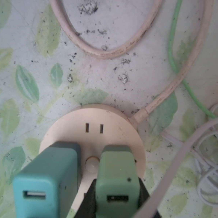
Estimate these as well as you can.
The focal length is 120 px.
Operator: please estimate depth for the spot at 139,82
(in millimeters)
Robot: 131 millimetres
Operator: Say how far the green plug near 116,175 is from the round pink socket hub near 93,121. (in millimeters)
Robot: 49 millimetres
Operator: Along the viewing direction, how far away is the green plug near 116,175? (in millimeters)
Robot: 70 millimetres
Operator: From where this photo was taken, how far away is the spot at 202,32? (in millimeters)
Robot: 122 millimetres
Operator: Distance, the teal plug near 45,175 to the spot at 69,173? (in millimeters)
Robot: 17 millimetres
Operator: Tell me the distance from the camera to the teal plug near 45,175. (in millimeters)
Robot: 70 millimetres
Operator: Determine whether the round pink socket hub near 93,121 is positioned at a distance of less than 50 millimetres from the camera. Write 1 for yes and 0 for no.
Robot: 0
